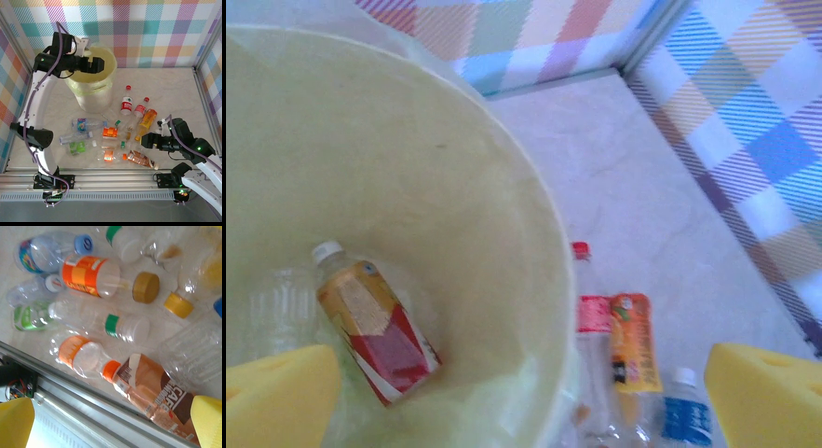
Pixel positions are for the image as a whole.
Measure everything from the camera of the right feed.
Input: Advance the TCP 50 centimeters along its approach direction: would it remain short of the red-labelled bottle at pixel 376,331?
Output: no
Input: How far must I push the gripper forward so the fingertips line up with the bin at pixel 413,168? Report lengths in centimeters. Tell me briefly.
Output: 19.7 centimeters or so.
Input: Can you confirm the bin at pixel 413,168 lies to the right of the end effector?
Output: no
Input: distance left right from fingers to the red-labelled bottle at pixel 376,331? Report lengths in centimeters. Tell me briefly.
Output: Roughly 13.9 centimeters left for the red-labelled bottle at pixel 376,331.
